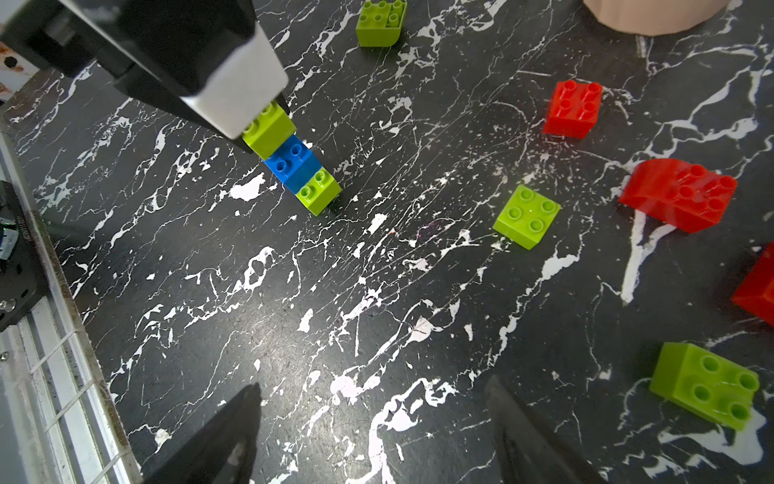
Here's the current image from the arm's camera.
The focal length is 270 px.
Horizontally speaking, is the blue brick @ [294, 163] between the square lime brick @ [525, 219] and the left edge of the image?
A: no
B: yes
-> B
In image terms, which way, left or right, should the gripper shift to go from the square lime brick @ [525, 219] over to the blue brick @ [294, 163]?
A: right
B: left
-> B
